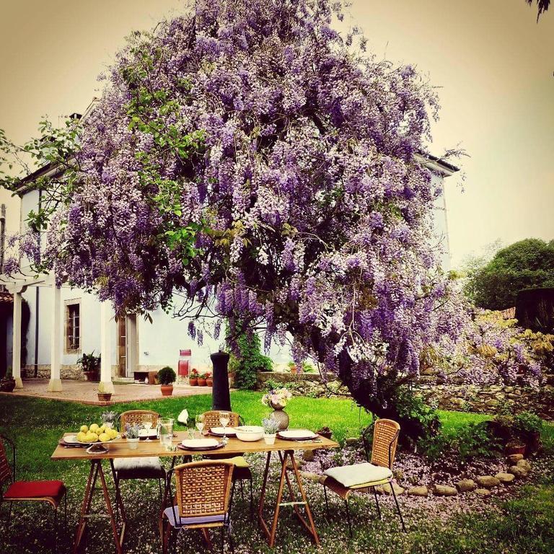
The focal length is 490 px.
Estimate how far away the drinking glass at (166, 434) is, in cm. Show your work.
Opposite edges: (169, 418), (169, 450)
Actual size ≈ 20.7 cm
Apparent size = 450 - 418 = 32 px
Depth = focal length * actual size / apparent size = 490 * 20.7 / 32 = 317.0 cm
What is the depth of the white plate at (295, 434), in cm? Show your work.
Opposite edges: (276, 435), (318, 435)
Actual size ≈ 29.1 cm
Apparent size = 318 - 276 = 42 px
Depth = focal length * actual size / apparent size = 490 * 29.1 / 42 = 339.5 cm
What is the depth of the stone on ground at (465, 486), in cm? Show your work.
Opposite edges: (455, 485), (476, 483)
Actual size ≈ 17.1 cm
Apparent size = sqrt((476 - 455)^2 + (485 - 483)^2) = 21 px
Depth = focal length * actual size / apparent size = 490 * 17.1 / 21 = 399.0 cm
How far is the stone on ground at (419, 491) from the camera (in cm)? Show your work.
Opposite edges: (407, 491), (428, 491)
Actual size ≈ 17.6 cm
Apparent size = 428 - 407 = 21 px
Depth = focal length * actual size / apparent size = 490 * 17.6 / 21 = 410.7 cm
